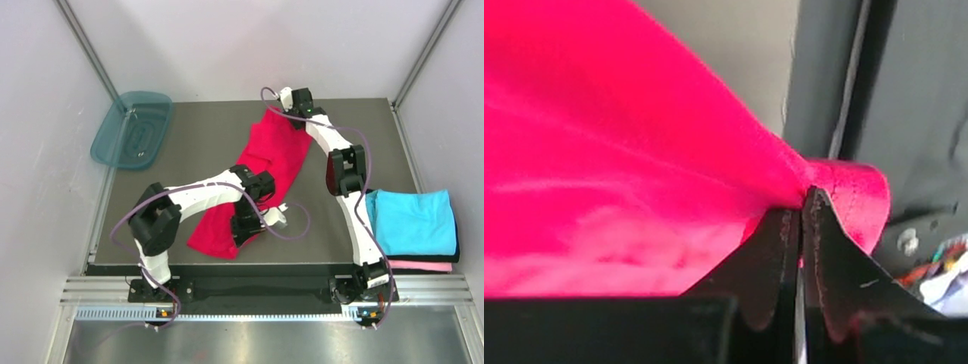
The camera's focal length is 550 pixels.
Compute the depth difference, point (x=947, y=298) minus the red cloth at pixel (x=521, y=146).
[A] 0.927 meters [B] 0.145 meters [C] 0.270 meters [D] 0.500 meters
C
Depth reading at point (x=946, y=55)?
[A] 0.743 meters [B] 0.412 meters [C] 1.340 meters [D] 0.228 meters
D
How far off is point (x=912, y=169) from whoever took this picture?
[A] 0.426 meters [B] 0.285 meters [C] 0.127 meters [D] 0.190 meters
B
